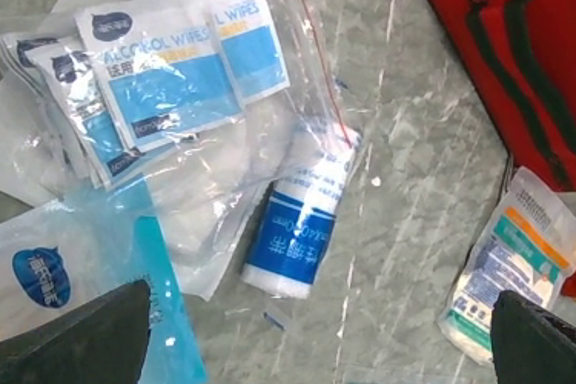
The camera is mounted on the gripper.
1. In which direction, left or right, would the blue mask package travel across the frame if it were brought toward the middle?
Right
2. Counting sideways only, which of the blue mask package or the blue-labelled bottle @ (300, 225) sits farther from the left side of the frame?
The blue-labelled bottle
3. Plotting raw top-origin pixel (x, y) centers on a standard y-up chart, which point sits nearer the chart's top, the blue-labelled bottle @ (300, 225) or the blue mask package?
The blue mask package
